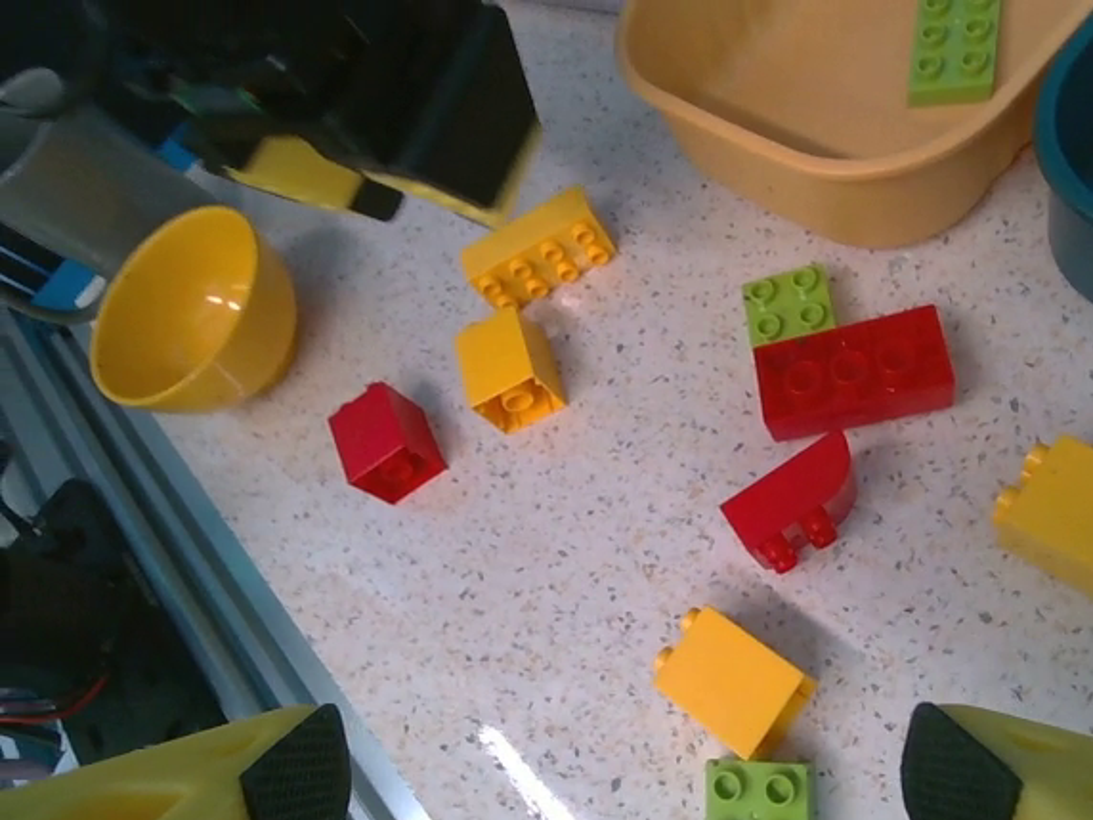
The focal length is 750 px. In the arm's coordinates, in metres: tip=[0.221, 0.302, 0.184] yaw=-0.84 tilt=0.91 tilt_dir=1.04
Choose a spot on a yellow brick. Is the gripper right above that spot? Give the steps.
Yellow brick: at (736, 679)
Where the gripper would land: (811, 764)
Gap right in the image ≈ -0.017 m
Gap up in the image ≈ 0.025 m
Image right, in the arm's axes = (cos(yaw), sin(yaw)) = (cos(-0.84), sin(-0.84)) = (0.667, -0.745)
Image up, in the arm's axes = (-sin(yaw), cos(yaw)) = (0.745, 0.667)
Move = gap right × image right + gap up × image up = -0.017 × (0.667, -0.745) + 0.025 × (0.745, 0.667) = (0.007, 0.029) m
Goal = tip + move = (0.221, 0.302) + (0.007, 0.029) = (0.228, 0.331) m
Length of the move = √(0.007² + 0.029²) = 0.030 m
Lined up (within 0.02 m)? 0.030 ≥ 0.02, so no
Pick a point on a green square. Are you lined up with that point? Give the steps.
Green square: at (761, 817)
Where the gripper would land: (811, 764)
Gap right in the image ≈ -0.016 m
Gap up in the image ≈ -0.014 m
Image right, in the arm's axes = (cos(yaw), sin(yaw)) = (cos(-0.84), sin(-0.84)) = (0.667, -0.745)
Image up, in the arm's axes = (-sin(yaw), cos(yaw)) = (0.745, 0.667)
Move = gap right × image right + gap up × image up = -0.016 × (0.667, -0.745) + (-0.014) × (0.745, 0.667) = (-0.021, 0.003) m
Goal = tip + move = (0.221, 0.302) + (-0.021, 0.003) = (0.200, 0.305) m
Length of the move = √((-0.021)² + 0.003²) = 0.021 m
Lined up (within 0.02 m)? 0.021 ≥ 0.02, so no
